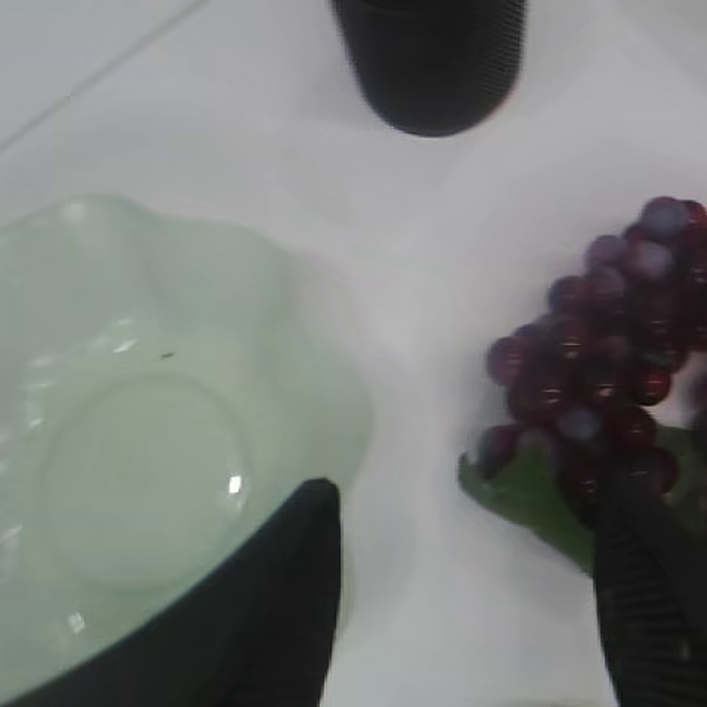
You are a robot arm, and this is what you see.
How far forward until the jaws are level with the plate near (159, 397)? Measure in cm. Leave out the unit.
19.6
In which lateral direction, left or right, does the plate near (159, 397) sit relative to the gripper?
left
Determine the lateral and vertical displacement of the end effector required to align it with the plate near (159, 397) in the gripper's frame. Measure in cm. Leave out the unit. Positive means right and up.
-13.5, -7.1
